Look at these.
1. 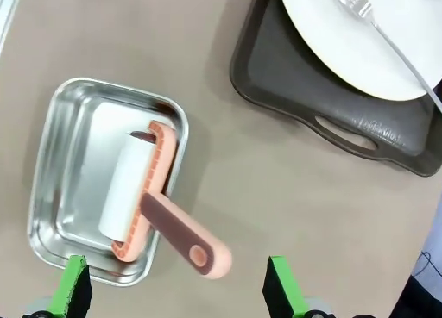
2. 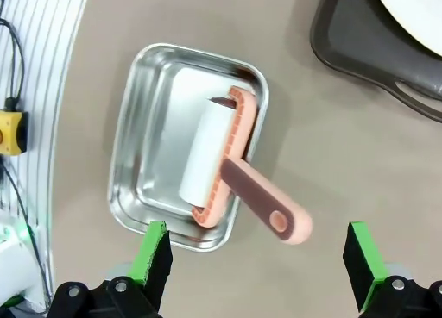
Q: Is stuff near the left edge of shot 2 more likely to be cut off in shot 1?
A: yes
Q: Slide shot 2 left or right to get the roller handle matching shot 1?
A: left
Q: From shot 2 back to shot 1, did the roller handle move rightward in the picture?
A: no
